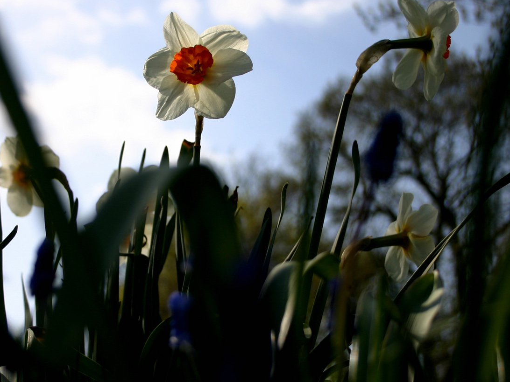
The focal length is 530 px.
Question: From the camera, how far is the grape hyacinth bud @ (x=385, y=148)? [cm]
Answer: 32.5 cm

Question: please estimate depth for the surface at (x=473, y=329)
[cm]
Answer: 21.8 cm

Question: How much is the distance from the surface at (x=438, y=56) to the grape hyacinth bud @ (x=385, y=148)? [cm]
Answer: 13.5 cm

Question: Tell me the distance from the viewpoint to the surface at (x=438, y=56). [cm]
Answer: 40.9 cm

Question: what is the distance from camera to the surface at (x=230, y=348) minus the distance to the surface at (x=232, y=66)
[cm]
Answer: -17.6 cm

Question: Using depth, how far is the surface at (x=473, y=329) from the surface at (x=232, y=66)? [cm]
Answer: 28.1 cm

